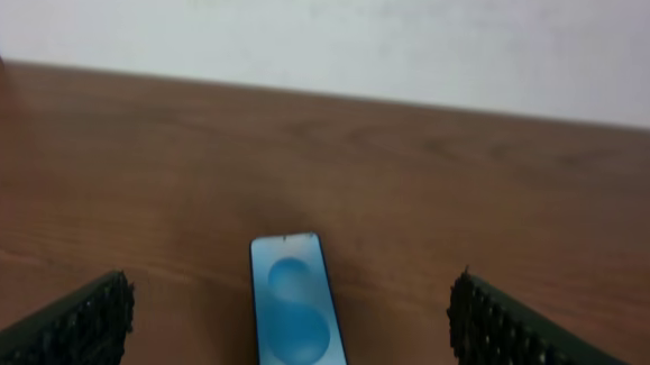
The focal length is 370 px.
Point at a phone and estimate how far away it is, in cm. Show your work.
Pixel: (298, 326)
Opposite edges: (253, 304), (332, 298)
Apparent span = sqrt((332 - 253)**2 + (304 - 298)**2) = 79 px
True span ~ 7.3 cm
Distance = focal length * true span / apparent span = 370 * 7.3 / 79 = 34.2 cm
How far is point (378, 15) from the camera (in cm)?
50.4
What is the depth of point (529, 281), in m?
0.376
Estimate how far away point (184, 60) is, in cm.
58.7
